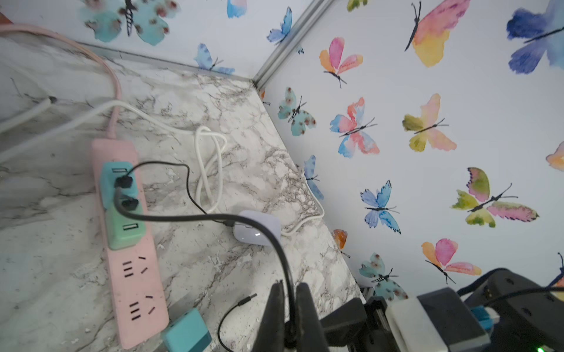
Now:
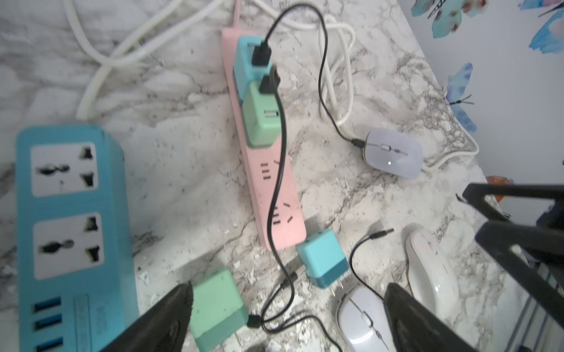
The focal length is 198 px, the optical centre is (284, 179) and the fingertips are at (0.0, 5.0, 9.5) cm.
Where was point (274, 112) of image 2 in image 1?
[134, 224]
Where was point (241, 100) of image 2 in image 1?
[104, 208]
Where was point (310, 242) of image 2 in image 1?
[173, 327]
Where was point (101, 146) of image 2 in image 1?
out of view
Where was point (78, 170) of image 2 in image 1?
out of view
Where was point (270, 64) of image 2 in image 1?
[133, 186]
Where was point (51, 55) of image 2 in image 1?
out of view
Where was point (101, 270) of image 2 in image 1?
out of view
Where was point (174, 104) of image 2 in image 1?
[18, 211]
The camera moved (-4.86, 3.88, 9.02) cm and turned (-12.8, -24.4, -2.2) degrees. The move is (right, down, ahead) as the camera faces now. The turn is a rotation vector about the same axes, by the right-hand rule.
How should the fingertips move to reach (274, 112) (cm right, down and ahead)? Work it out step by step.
In image 1: (134, 224)
Lens distortion: small, but non-square pixels can throw off triangulation
Estimated depth ≈ 16.5 cm
Right of the camera ≈ -0.8 cm
Down from the camera ≈ -5.2 cm
Offset = (right, down, depth) − fingertips = (-0.8, -5.2, 16.5) − (0.0, 5.0, 9.5) = (-0.8, -10.2, 7.0) cm
Would closing now pinch that exact spot? no
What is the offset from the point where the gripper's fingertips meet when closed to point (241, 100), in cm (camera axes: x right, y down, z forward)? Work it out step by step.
In image 1: (104, 208)
Lens distortion: small, but non-square pixels can throw off triangulation
Estimated depth ≈ 19.0 cm
Right of the camera ≈ -4.2 cm
Down from the camera ≈ -7.1 cm
Offset = (right, down, depth) − fingertips = (-4.2, -7.1, 19.0) − (0.0, 5.0, 9.5) = (-4.2, -12.1, 9.5) cm
Would closing now pinch that exact spot? no
